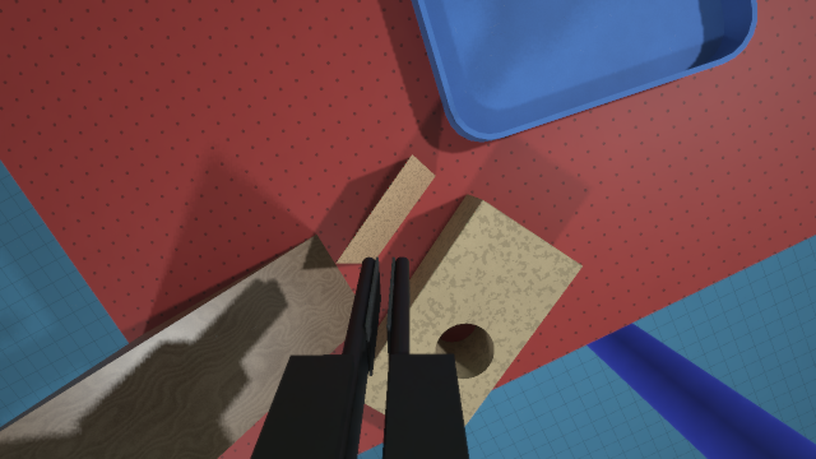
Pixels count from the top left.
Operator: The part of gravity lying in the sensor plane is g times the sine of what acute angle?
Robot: about 10 deg
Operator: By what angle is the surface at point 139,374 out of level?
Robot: about 45 deg
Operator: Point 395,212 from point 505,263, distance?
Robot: about 7.3 centimeters
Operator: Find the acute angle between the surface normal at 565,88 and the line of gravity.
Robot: about 0 deg
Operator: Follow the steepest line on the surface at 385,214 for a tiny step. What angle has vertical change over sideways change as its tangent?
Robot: about 65 deg
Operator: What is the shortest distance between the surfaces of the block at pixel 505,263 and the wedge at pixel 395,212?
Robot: about 2.5 centimeters
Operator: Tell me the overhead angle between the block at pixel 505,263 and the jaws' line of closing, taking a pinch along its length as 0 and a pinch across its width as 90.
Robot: about 56 deg
